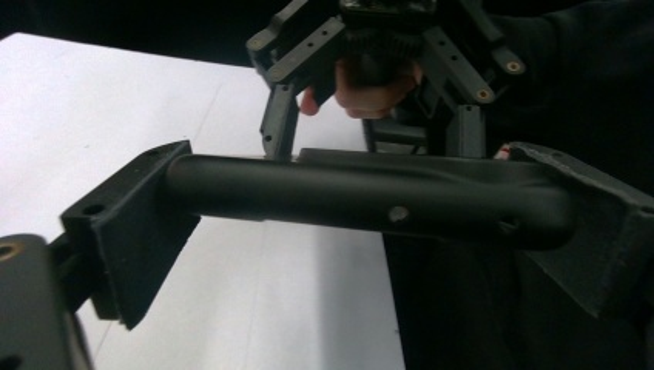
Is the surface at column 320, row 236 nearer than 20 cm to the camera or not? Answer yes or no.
no
